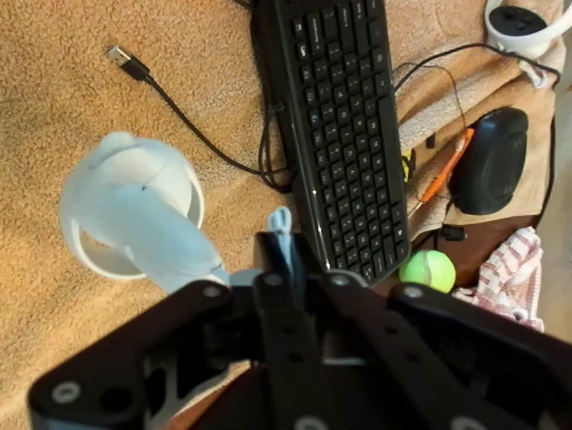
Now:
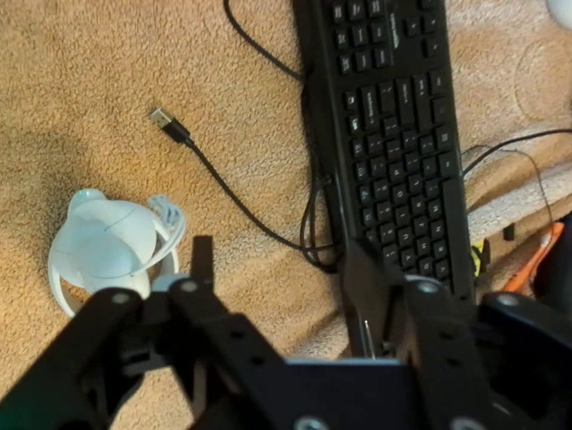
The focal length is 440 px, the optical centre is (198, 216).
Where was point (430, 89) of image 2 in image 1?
[366, 12]
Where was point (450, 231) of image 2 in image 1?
[385, 145]
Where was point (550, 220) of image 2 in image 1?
[463, 127]
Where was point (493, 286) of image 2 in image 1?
[419, 189]
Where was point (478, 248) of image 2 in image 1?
[407, 157]
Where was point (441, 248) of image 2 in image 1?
[379, 160]
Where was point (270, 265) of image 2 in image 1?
[232, 192]
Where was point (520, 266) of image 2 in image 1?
[440, 170]
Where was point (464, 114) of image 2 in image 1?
[393, 34]
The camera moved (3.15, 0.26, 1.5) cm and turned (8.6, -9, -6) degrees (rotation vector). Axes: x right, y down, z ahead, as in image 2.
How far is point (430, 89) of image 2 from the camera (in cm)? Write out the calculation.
In image 1: (366, 12)
Lens distortion: small
Corrected for the turn = (366, 12) rotated by (-8.6, 9, 6) degrees = (457, 97)
Parallax in x = 457 − 430 = 27 px
Pixels from centre = 457 − 198 = 259 px
Depth = (focal length × move right − pixels from centre × move ahead) ÷ parallax = (440 × 3.15 − 259 × 1.5) ÷ 27 = (1386 − 388.5) ÷ 27 = 997.5 ÷ 27 = 36.9 cm
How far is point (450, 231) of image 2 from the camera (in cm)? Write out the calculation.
In image 1: (385, 145)
Lens distortion: small
Corrected for the turn = (385, 145) rotated by (-8.6, 9, 6) degrees = (474, 234)
Parallax in x = 474 − 450 = 24 px
Pixels from centre = 474 − 198 = 276 px
Depth = (focal length × move right − pixels from centre × move ahead) ÷ parallax = (440 × 3.15 − 276 × 1.5) ÷ 24 = (1386 − 414) ÷ 24 = 972 ÷ 24 = 40.5 cm
